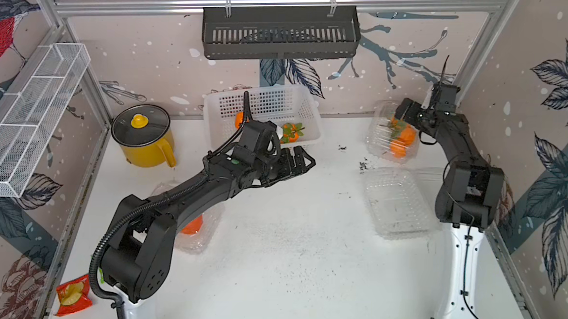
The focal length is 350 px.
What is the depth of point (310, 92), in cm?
120.0
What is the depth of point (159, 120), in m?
1.063
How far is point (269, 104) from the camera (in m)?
1.211
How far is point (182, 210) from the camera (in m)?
0.539
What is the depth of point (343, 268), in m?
0.896
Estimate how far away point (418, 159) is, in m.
1.059
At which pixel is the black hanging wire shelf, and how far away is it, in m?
(228, 32), 0.957 m
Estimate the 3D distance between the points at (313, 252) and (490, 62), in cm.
75.9
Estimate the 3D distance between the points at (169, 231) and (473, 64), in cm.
104.0
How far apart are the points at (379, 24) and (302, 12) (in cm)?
25.1
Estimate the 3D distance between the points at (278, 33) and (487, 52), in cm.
62.0
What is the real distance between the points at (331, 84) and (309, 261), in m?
0.592
